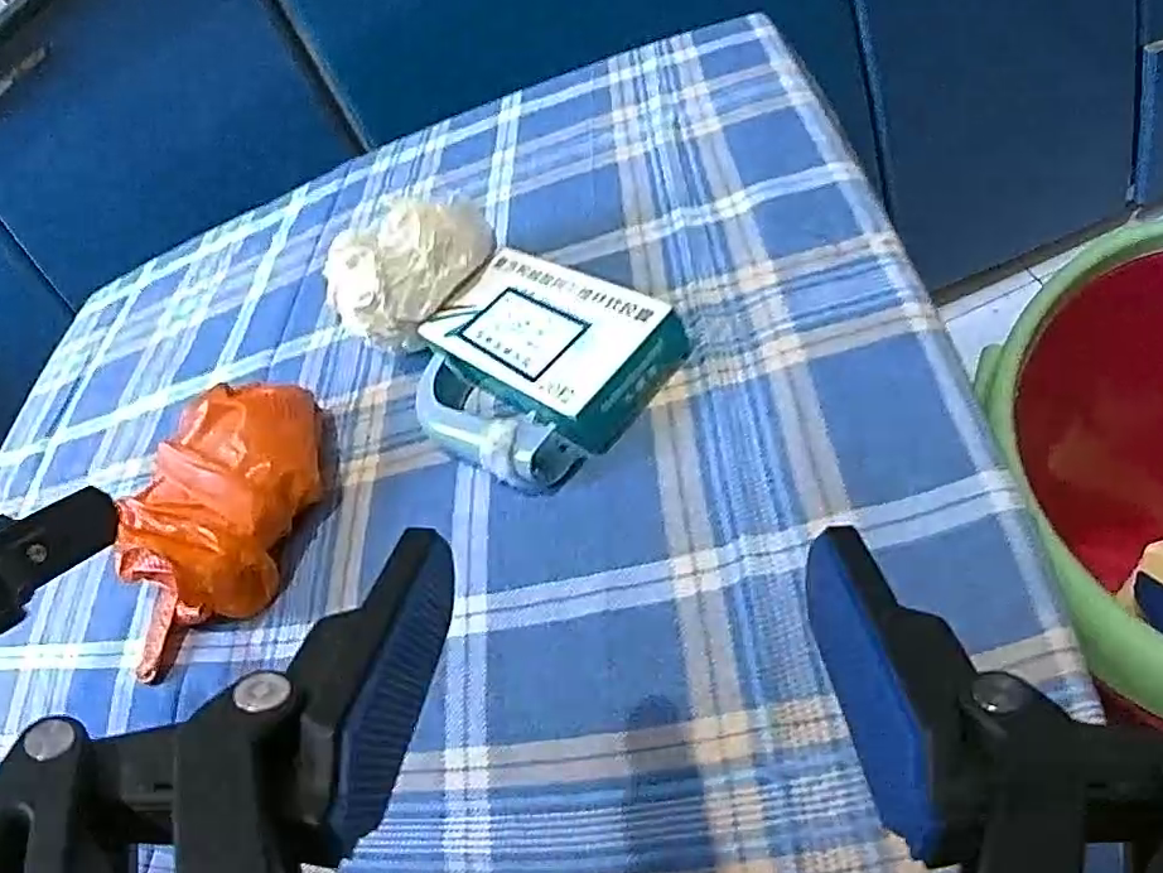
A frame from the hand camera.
For a two-finger grasp, how wide is the white crumpled paper ball? (Unit: cm)
Approximately 6.3 cm

How far is the white crumpled paper ball from where the picture was taken? (Unit: cm)
Approximately 27.3 cm

I need the actual distance from the crumpled orange plastic bag at (x=233, y=493) to the white crumpled paper ball at (x=408, y=257), not the on-screen one. (Unit: cm)
Approximately 10.5 cm

